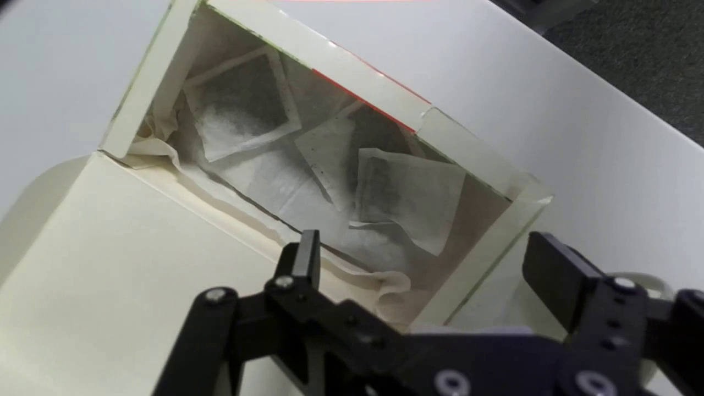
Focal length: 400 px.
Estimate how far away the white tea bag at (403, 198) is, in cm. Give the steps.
Physical size ≈ 7.7 cm
Edges: (357, 187), (455, 212)
Size in pixels = √((455 - 357)² + (212 - 187)²) = 101 px
Distance from the camera = focal length · physical size / size in pixels = 400 · 7.7 / 101 = 30.5 cm
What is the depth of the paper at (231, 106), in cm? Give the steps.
Physical size ≈ 7.5 cm
Edges: (194, 119), (288, 87)
Size in pixels = √((288 - 194)² + (119 - 87)²) = 99 px
Distance from the camera = focal length · physical size / size in pixels = 400 · 7.5 / 99 = 30.3 cm
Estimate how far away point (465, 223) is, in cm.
30.0
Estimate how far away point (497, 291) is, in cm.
38.2
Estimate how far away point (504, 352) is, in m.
0.094
